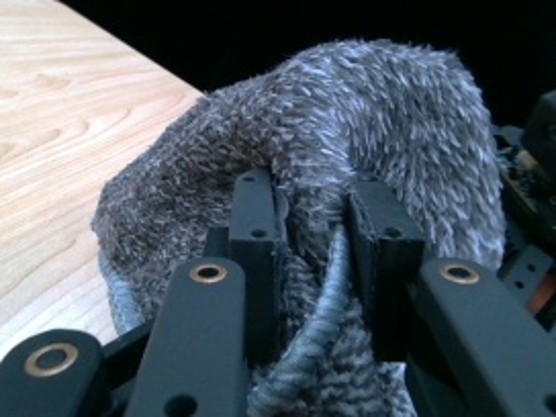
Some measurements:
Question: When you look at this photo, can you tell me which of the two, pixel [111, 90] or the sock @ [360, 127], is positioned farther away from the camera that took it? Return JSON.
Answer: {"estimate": "pixel [111, 90]"}

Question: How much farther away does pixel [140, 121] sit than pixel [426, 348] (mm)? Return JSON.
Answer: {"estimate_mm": 354}

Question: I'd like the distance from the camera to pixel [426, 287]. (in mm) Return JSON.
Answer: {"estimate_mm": 72}

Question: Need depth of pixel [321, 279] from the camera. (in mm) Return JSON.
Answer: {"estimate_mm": 95}

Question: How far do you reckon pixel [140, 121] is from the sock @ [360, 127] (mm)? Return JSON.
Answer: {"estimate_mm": 358}

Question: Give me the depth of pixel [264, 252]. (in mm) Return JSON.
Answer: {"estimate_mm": 79}

